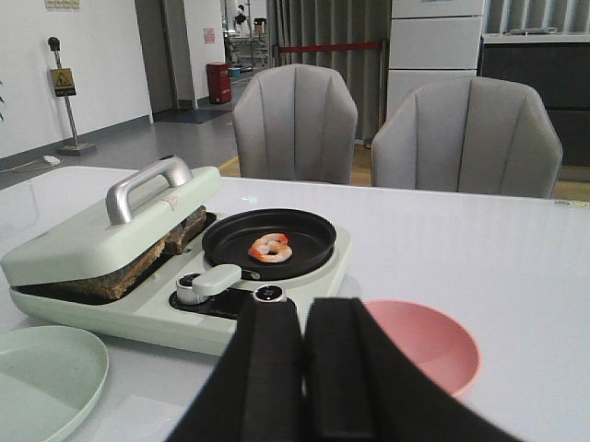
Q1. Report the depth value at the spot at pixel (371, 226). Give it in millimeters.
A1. 760 millimeters

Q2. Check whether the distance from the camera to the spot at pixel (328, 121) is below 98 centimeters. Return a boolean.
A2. false

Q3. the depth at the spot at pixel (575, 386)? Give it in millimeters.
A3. 415 millimeters

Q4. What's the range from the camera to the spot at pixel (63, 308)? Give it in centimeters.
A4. 47.8 centimeters

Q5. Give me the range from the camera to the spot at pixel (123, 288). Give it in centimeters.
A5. 47.7 centimeters

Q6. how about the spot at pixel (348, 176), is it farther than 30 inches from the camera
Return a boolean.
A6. true

